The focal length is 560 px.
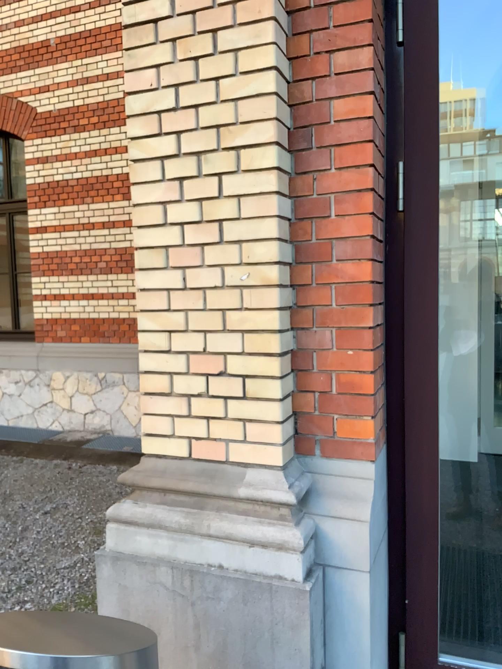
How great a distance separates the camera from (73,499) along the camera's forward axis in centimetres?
432

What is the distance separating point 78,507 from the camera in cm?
418

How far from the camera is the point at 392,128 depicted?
1.84 meters

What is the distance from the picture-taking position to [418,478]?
1916mm

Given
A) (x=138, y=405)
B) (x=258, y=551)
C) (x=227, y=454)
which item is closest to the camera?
(x=258, y=551)

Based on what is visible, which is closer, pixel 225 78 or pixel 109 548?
pixel 225 78

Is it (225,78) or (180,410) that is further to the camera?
(180,410)

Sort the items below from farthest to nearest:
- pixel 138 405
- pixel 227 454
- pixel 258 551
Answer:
pixel 138 405 > pixel 227 454 > pixel 258 551

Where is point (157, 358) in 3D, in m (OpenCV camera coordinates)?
(-0.31, 0.10, 1.85)

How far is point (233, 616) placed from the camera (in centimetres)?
169

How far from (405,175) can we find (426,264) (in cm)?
30

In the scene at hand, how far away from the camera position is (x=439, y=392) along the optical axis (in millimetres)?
3893

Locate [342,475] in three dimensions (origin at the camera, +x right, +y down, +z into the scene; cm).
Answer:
(29, 46, 175)

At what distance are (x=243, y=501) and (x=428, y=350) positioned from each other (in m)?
0.81

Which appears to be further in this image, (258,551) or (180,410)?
(180,410)

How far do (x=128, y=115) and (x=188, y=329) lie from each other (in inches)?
28.6

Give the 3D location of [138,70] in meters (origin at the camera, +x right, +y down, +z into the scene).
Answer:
(-0.36, -0.82, 1.79)

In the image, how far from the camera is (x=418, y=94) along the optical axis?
1831mm

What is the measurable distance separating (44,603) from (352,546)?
190cm

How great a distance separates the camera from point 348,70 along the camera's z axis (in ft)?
5.54

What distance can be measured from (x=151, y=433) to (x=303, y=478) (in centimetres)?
53

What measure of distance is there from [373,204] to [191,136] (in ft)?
1.99

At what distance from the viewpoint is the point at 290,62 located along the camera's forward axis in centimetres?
174
